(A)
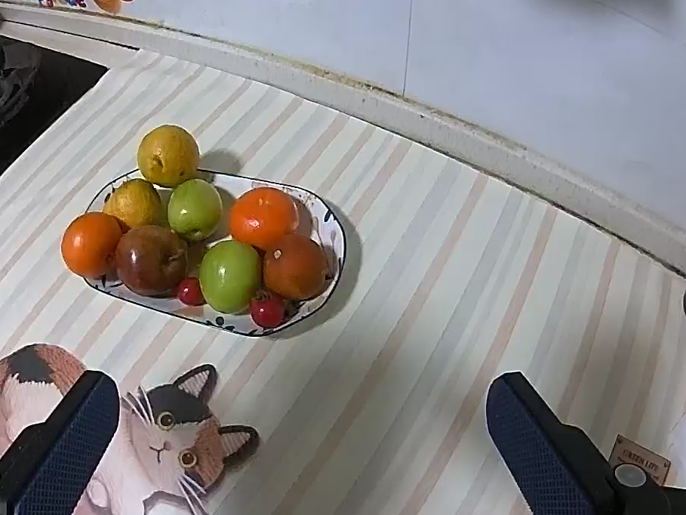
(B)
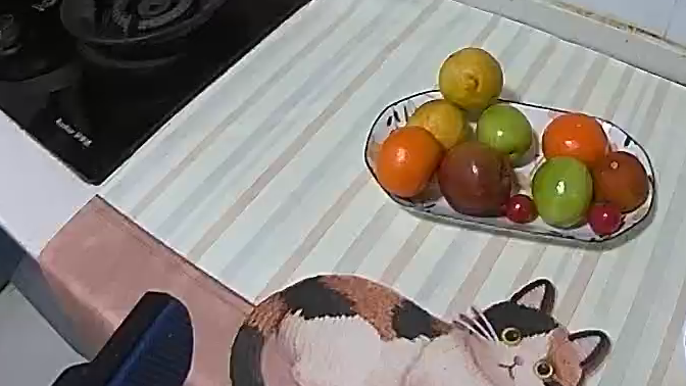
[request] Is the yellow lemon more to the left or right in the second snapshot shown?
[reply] right
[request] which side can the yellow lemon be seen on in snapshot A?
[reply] left
